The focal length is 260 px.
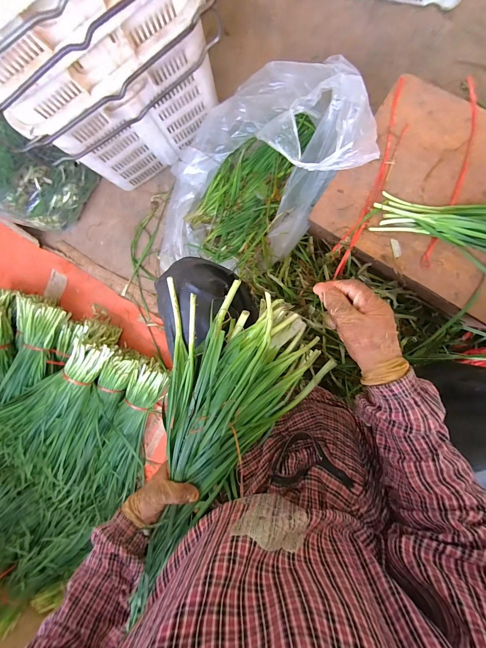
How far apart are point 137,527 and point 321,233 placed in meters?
0.672

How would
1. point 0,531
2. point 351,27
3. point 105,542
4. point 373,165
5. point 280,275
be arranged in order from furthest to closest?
point 0,531, point 351,27, point 280,275, point 373,165, point 105,542

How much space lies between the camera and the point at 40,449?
798 mm

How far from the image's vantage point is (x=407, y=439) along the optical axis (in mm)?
309

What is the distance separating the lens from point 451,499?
0.936ft

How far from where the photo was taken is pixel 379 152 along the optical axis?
51.2 centimetres

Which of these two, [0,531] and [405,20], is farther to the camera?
[0,531]

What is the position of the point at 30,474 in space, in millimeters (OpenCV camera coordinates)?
(-684, 485, 845)

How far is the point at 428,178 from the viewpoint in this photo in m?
0.506

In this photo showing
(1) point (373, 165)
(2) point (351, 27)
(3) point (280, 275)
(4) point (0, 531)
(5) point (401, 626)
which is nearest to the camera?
(5) point (401, 626)

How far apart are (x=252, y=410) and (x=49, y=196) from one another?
84.4cm

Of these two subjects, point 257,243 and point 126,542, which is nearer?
point 126,542

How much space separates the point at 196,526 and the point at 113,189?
3.183ft

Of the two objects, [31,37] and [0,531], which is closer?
[31,37]

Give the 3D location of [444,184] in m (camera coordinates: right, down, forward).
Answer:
(0.381, -0.264, 0.498)

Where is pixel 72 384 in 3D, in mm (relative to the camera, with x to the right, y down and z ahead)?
(-493, 174, 761)

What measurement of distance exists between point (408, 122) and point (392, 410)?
1.805 ft

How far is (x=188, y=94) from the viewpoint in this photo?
2.117ft

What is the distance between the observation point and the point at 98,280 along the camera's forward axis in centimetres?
89.4

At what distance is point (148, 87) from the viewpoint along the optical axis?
22.45 inches

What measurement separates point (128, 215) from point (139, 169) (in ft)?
0.469

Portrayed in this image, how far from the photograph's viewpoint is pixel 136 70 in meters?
0.504

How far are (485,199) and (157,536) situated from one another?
0.818 meters
